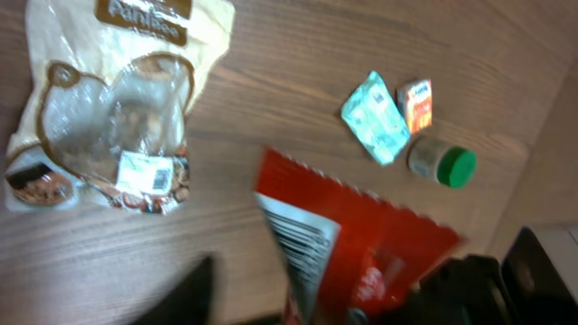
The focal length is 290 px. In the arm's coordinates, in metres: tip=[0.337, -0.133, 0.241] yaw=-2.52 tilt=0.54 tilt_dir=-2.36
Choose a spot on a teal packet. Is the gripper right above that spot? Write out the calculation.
Teal packet: at (372, 116)
Where the gripper would land: (167, 122)
Offset right in the image ~ 0.268 m
Offset up in the image ~ -0.022 m (as if seen from straight overhead; perspective puts the point's pixel above the landing spot)
Image right, in the arm's axes = (cos(yaw), sin(yaw)) = (cos(-2.52), sin(-2.52)) = (-0.813, -0.582)
Image up, in the arm's axes = (-sin(yaw), cos(yaw)) = (0.582, -0.813)
Move = offset right * image right + offset up * image up = 0.268 * (-0.813, -0.582) + (-0.022) * (0.582, -0.813) = (-0.231, -0.138) m
Target = tip + move = (0.337, -0.133) + (-0.231, -0.138) = (0.106, -0.271) m
Length of the move = sqrt((-0.231)**2 + (-0.138)**2) = 0.269 m
Lined up (within 0.02 m)? 0.269 >= 0.02, so no
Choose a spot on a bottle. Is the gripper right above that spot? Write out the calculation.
Bottle: at (440, 161)
Where the gripper would land: (167, 122)
Offset right in the image ~ 0.388 m
Offset up in the image ~ -0.097 m
Image right, in the arm's axes = (cos(yaw), sin(yaw)) = (cos(-2.52), sin(-2.52)) = (-0.813, -0.582)
Image up, in the arm's axes = (-sin(yaw), cos(yaw)) = (0.582, -0.813)
Move = offset right * image right + offset up * image up = 0.388 * (-0.813, -0.582) + (-0.097) * (0.582, -0.813) = (-0.372, -0.147) m
Target = tip + move = (0.337, -0.133) + (-0.372, -0.147) = (-0.035, -0.280) m
Length of the move = sqrt((-0.372)**2 + (-0.147)**2) = 0.400 m
Lined up (within 0.02 m)? 0.400 >= 0.02, so no
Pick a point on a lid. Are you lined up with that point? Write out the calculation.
Lid: at (456, 167)
Where the gripper would land: (167, 122)
Offset right in the image ~ 0.398 m
Offset up in the image ~ -0.102 m
Image right, in the arm's axes = (cos(yaw), sin(yaw)) = (cos(-2.52), sin(-2.52)) = (-0.813, -0.582)
Image up, in the arm's axes = (-sin(yaw), cos(yaw)) = (0.582, -0.813)
Move = offset right * image right + offset up * image up = 0.398 * (-0.813, -0.582) + (-0.102) * (0.582, -0.813) = (-0.383, -0.149) m
Target = tip + move = (0.337, -0.133) + (-0.383, -0.149) = (-0.046, -0.282) m
Length of the move = sqrt((-0.383)**2 + (-0.149)**2) = 0.411 m
Lined up (within 0.02 m)? 0.411 >= 0.02, so no
